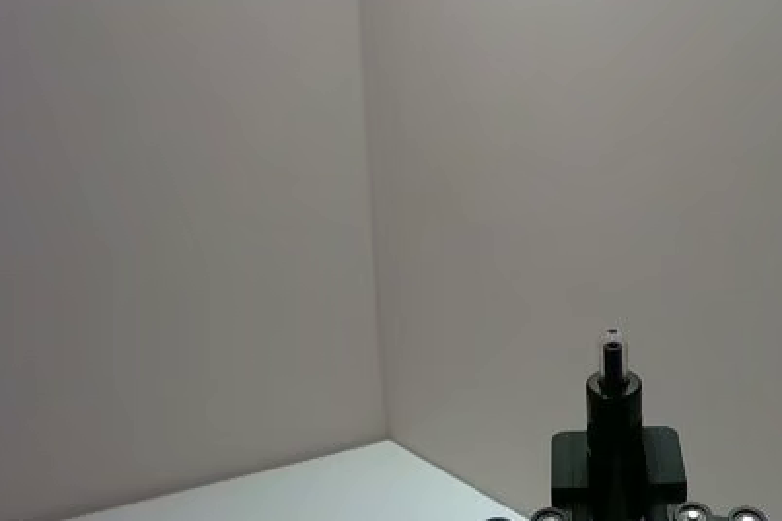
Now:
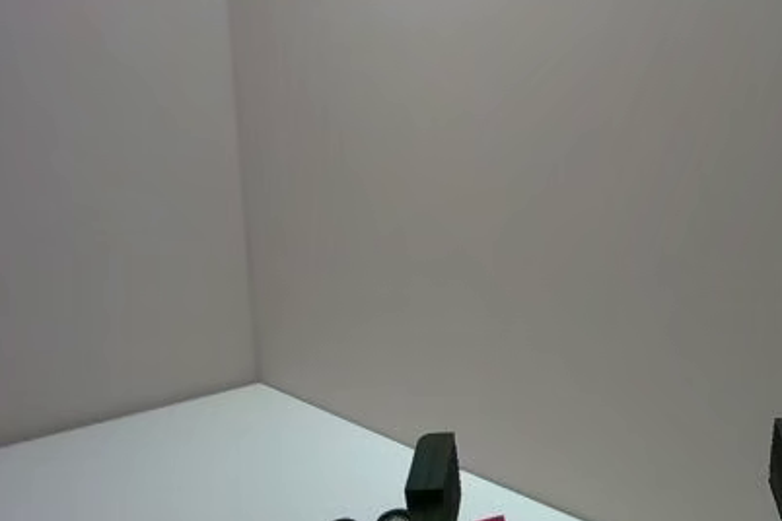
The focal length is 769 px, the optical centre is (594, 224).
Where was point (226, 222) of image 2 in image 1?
[356, 276]
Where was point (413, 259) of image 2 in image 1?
[533, 318]
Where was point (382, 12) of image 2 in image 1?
[502, 63]
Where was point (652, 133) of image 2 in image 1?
out of view
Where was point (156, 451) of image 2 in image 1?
[283, 508]
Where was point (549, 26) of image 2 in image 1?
[672, 69]
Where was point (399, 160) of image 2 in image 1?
[519, 214]
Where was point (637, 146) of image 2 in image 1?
[772, 199]
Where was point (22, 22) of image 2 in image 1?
[174, 88]
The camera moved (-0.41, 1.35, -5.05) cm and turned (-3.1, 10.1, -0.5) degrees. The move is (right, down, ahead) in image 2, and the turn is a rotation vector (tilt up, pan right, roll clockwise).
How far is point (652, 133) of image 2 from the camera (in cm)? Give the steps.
Match in image 1: out of view, so can't triangulate
Depth by eye: about 52.4 cm
